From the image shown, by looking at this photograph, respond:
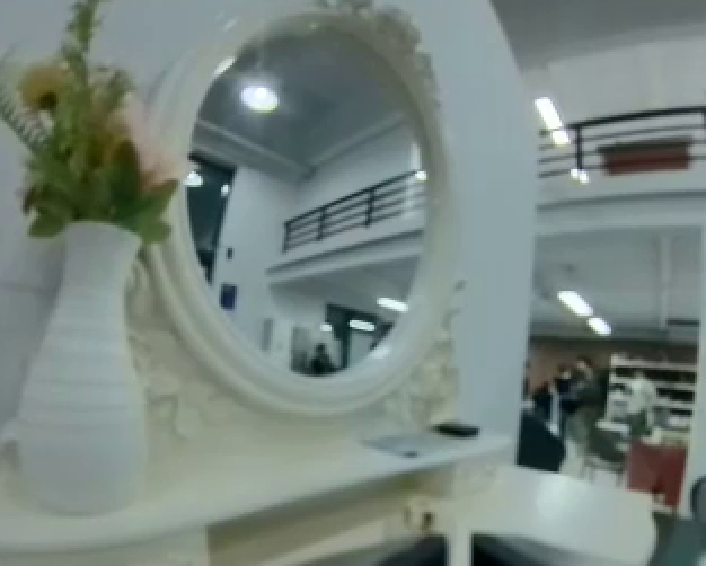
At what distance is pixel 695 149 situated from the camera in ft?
6.752

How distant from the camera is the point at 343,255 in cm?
480.0

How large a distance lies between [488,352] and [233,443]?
62.3 centimetres

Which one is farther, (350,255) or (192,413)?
(350,255)

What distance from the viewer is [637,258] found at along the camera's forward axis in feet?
9.163

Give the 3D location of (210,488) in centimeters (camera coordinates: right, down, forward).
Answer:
(-13.8, 17.4, 27.4)

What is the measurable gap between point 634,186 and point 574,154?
806 mm

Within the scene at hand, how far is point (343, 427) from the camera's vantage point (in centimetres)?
47.2

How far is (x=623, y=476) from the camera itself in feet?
6.720

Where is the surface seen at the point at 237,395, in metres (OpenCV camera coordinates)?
(-0.136, 0.123, 0.384)

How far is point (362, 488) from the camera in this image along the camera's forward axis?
463 millimetres

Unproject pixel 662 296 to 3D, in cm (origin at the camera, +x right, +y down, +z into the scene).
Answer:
(395.8, -4.1, 332.0)

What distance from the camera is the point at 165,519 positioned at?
0.694ft

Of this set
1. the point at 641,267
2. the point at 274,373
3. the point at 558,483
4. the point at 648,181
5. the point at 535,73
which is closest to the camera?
the point at 274,373

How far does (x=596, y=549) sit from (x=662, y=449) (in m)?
2.688

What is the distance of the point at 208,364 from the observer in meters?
0.367

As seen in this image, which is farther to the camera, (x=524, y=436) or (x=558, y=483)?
(x=524, y=436)

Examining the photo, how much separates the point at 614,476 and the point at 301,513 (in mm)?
3359

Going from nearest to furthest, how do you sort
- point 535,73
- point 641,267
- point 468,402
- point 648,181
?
point 468,402
point 648,181
point 641,267
point 535,73

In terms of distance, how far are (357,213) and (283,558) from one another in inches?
191.03

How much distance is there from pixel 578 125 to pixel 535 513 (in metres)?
3.918

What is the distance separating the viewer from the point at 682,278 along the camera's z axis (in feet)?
9.054

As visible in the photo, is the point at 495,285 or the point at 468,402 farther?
the point at 495,285
